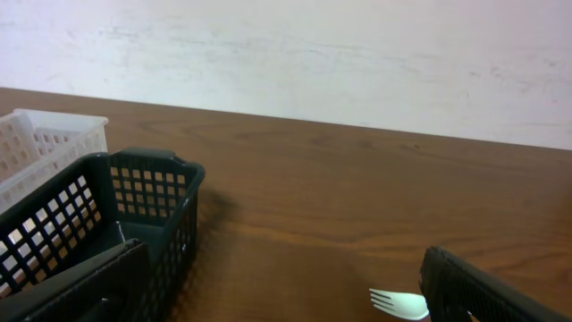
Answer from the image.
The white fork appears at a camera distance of 0.267 m.
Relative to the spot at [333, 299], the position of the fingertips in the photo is higher.
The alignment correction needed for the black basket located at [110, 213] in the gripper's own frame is 0.194 m left and 0.116 m down.
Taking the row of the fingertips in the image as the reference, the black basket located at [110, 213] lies above it.
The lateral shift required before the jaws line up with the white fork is 0.112 m right.
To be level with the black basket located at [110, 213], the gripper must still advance 0.194 m.
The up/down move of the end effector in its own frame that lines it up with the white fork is 0.163 m down.
